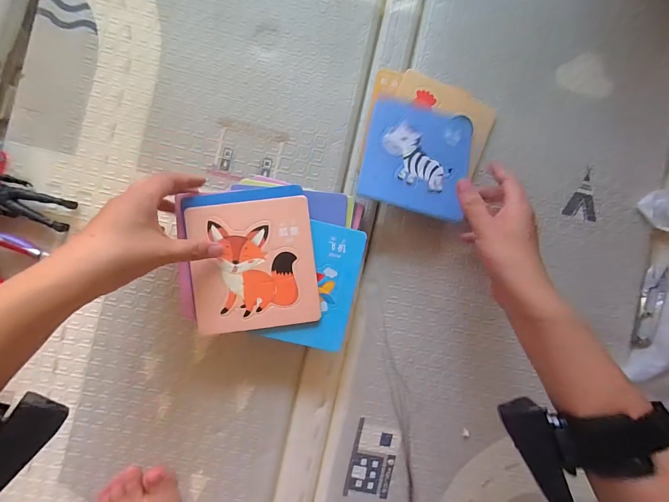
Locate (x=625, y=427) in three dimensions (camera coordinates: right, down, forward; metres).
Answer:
(0.197, 0.120, 0.224)

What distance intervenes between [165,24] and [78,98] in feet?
0.422

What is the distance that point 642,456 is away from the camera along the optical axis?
21.6 centimetres

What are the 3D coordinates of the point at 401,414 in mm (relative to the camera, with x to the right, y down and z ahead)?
(79, 191, 387)

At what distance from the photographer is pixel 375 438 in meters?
0.386

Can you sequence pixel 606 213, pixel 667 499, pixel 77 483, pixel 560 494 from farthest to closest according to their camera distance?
pixel 606 213
pixel 77 483
pixel 560 494
pixel 667 499

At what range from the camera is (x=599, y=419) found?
236 millimetres

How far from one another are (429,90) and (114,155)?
0.369 m

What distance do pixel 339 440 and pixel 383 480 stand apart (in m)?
0.068

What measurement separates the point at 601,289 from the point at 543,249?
104 mm

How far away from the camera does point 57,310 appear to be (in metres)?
0.209

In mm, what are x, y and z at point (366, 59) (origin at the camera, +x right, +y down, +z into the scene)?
(37, -226, 391)

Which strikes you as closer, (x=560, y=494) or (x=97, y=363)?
(x=560, y=494)

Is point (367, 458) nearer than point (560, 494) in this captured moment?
No

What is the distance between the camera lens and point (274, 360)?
1.232 feet

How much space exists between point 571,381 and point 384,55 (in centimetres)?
37.7

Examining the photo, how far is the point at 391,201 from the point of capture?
35.0cm

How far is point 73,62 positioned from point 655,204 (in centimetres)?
69.2

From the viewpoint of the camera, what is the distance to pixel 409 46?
394 mm

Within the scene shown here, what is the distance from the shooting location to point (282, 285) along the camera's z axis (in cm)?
32.4

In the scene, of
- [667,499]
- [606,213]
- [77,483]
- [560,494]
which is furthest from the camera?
[606,213]

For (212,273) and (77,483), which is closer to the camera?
(212,273)

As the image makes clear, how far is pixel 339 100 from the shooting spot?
385 mm
